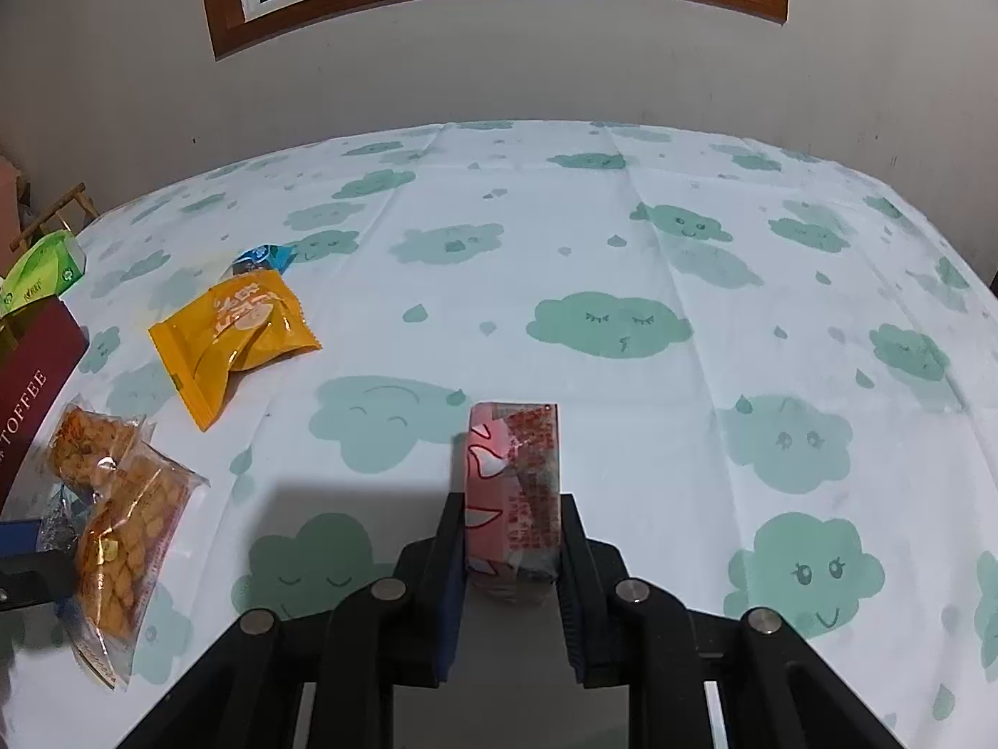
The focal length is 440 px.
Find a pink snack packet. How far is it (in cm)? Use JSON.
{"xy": [512, 481], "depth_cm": 10.5}
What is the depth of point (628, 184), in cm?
29.3
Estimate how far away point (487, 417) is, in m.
0.116
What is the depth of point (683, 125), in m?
0.917
